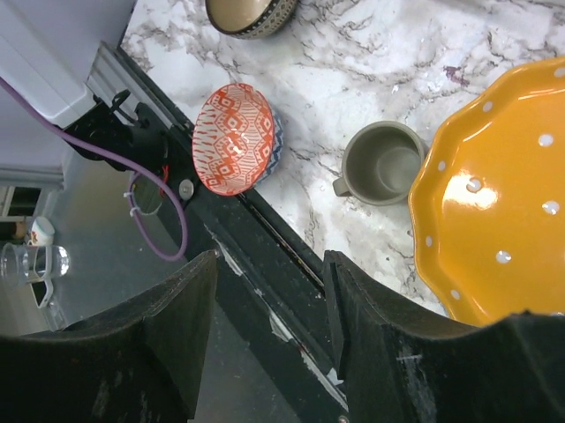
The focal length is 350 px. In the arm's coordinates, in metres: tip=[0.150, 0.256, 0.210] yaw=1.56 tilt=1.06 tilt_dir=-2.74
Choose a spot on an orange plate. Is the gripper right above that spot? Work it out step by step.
Orange plate: pixel (487, 197)
Where the gripper would land: (409, 244)
Offset right in the picture ~ 0.068 m
Offset up in the picture ~ 0.033 m
Picture right, in the arm's axes = (cos(yaw), sin(yaw)) = (cos(1.56), sin(1.56)) = (0.011, 1.000)
Picture up, in the arm's axes = (-sin(yaw), cos(yaw)) = (-1.000, 0.011)
Move = offset right * picture right + offset up * picture up = 0.068 * (0.011, 1.000) + 0.033 * (-1.000, 0.011) = (-0.032, 0.068) m
Goal = tip + move = (0.150, 0.256) + (-0.032, 0.068) = (0.118, 0.324) m
Length of the move = sqrt((-0.032)**2 + 0.068**2) = 0.075 m
Lined up (within 0.02 m)? 0.075 >= 0.02, so no
